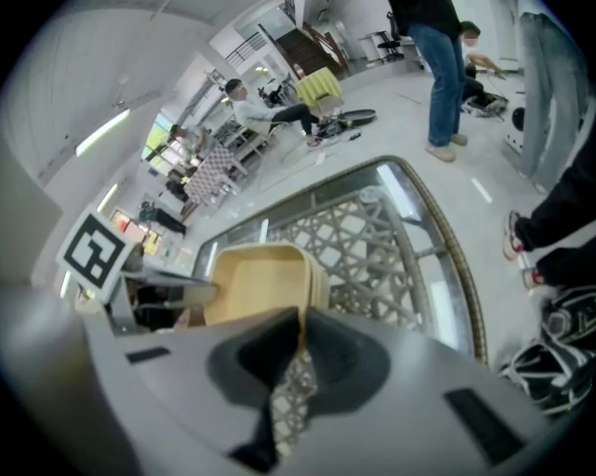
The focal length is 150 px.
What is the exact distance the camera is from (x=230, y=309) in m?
0.200

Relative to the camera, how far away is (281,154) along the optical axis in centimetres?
209.1

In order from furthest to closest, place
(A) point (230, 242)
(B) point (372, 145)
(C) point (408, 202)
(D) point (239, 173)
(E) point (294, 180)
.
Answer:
(D) point (239, 173) → (E) point (294, 180) → (B) point (372, 145) → (A) point (230, 242) → (C) point (408, 202)

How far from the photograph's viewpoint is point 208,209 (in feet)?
10.169

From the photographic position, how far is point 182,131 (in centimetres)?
174.2

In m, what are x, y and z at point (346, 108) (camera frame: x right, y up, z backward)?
(0.733, 2.020, -1.727)

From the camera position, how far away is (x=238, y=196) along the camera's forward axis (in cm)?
229.2

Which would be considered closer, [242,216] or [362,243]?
[362,243]

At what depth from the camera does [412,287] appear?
0.129 m

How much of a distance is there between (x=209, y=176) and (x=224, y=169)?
270 millimetres

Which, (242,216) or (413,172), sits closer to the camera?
(413,172)

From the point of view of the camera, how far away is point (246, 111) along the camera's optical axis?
115.5 centimetres

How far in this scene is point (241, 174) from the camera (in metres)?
2.818

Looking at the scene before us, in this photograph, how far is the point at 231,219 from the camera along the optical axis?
2.014m

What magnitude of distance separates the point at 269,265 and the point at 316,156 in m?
1.621

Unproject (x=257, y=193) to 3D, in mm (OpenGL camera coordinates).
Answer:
(-551, 608, -1896)

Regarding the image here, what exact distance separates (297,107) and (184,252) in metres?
3.556

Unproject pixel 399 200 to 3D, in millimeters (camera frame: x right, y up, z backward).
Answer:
(138, 51, -169)

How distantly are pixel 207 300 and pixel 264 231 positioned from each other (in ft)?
0.584

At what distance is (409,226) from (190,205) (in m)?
5.817

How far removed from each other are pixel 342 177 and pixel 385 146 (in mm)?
1212

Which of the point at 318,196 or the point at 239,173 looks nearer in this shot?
the point at 318,196

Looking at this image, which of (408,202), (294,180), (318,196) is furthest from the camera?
(294,180)
